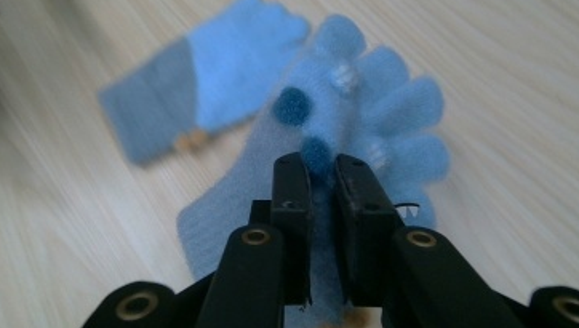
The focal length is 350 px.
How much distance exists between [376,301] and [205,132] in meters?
0.150

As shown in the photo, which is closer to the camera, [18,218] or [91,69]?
[18,218]

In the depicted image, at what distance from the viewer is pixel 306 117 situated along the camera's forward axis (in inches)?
4.17

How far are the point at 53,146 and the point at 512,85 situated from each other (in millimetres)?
283

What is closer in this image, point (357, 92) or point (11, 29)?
point (357, 92)

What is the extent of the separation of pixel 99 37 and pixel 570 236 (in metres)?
0.308

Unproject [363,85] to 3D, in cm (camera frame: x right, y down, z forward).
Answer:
(2.6, -2.7, 12.0)

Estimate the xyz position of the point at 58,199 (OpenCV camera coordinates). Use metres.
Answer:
(-0.136, 0.021, 0.201)

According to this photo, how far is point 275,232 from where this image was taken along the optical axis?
0.069 meters

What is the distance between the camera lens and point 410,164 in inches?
4.83

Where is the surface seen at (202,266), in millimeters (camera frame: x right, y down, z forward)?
(-24, 28, 95)

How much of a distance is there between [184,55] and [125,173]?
80 mm

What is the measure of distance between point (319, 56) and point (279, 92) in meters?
0.022

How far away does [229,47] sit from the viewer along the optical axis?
0.214 meters

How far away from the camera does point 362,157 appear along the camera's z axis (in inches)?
4.28

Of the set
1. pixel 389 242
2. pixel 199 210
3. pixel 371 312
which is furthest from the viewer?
pixel 371 312

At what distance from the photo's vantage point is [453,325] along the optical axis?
0.048 meters

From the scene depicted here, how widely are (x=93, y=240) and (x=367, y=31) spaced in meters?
0.209

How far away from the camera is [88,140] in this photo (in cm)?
21.2

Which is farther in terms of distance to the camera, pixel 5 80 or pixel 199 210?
pixel 5 80

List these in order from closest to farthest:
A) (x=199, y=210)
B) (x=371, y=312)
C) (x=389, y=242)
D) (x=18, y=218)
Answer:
(x=389, y=242) < (x=199, y=210) < (x=371, y=312) < (x=18, y=218)

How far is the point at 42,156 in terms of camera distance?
8.27 inches

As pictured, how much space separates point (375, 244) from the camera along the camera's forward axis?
72 mm
